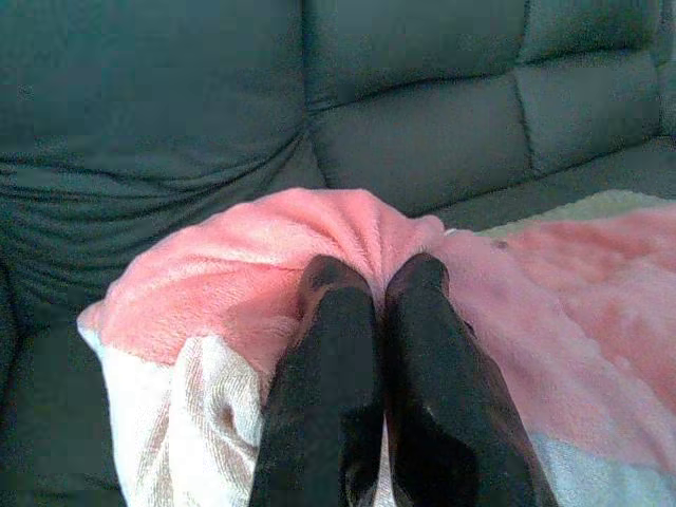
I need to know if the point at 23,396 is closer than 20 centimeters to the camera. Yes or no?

no

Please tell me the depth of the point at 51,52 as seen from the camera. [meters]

0.468 meters

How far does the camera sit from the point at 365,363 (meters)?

0.062 meters

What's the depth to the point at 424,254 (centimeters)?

10.8 centimeters

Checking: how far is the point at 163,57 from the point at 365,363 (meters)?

0.571 meters

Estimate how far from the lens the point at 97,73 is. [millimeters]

493 millimeters

